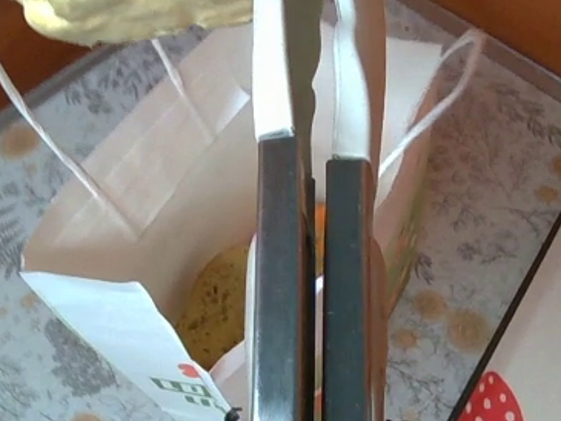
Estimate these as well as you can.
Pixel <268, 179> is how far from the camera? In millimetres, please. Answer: 95 millimetres
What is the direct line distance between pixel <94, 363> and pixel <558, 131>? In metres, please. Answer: 0.500 metres
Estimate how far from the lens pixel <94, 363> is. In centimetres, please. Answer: 51.9 centimetres
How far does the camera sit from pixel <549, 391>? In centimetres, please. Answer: 46.5 centimetres
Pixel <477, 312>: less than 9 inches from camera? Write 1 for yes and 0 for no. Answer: 0
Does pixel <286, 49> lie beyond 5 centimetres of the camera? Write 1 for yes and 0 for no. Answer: 1
